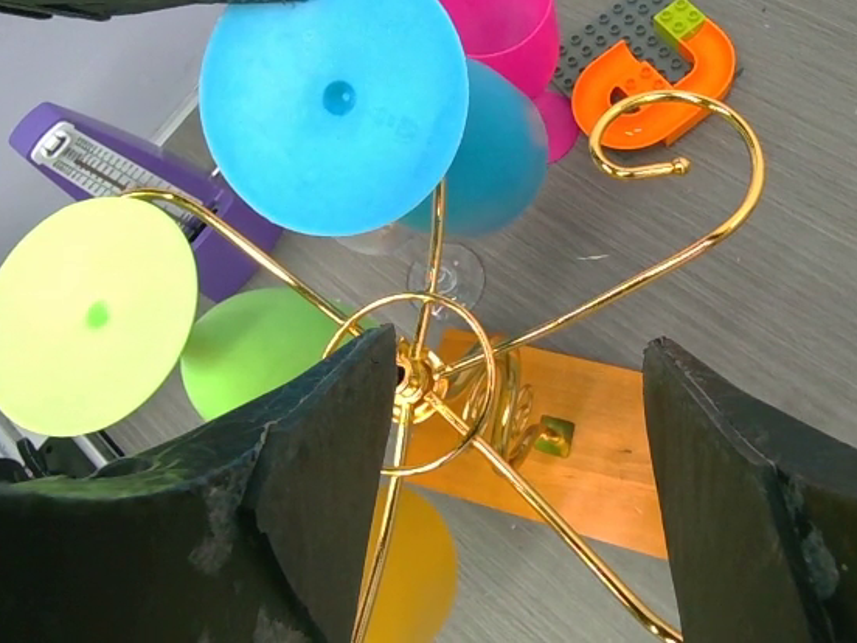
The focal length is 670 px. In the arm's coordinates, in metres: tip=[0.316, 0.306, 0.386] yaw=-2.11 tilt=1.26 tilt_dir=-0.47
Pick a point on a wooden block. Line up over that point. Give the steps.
Wooden block: at (598, 483)
Spot straight below the gripper: (623, 477)
Error right in the picture: about -0.017 m
Error up in the picture: about -0.004 m
Picture right, in the arm's axes = (cos(yaw), sin(yaw)) = (cos(-2.11), sin(-2.11)) = (-0.513, -0.858)
Picture up, in the arm's axes = (-sin(yaw), cos(yaw)) = (0.858, -0.513)
Move = error right * picture right + error up * picture up = -0.017 * (-0.513, -0.858) + (-0.004) * (0.858, -0.513) = (0.005, 0.017) m
Goal = tip + move = (0.316, 0.306) + (0.005, 0.017) = (0.321, 0.323) m
Distance to move = sqrt(0.005^2 + 0.017^2) = 0.018 m
Lined up to begin with (within 0.02 m)? 0.018 < 0.02, so yes
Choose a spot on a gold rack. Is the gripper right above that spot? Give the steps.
Gold rack: at (424, 375)
Spot straight below the gripper: (623, 477)
Error right in the picture: about -0.039 m
Error up in the picture: about 0.007 m
Picture right, in the arm's axes = (cos(yaw), sin(yaw)) = (cos(-2.11), sin(-2.11)) = (-0.513, -0.858)
Picture up, in the arm's axes = (-sin(yaw), cos(yaw)) = (0.858, -0.513)
Move = error right * picture right + error up * picture up = -0.039 * (-0.513, -0.858) + 0.007 * (0.858, -0.513) = (0.026, 0.030) m
Goal = tip + move = (0.316, 0.306) + (0.026, 0.030) = (0.342, 0.336) m
Distance to move = sqrt(0.026^2 + 0.030^2) = 0.040 m
Lined up (within 0.02 m)? 0.040 >= 0.02, so no
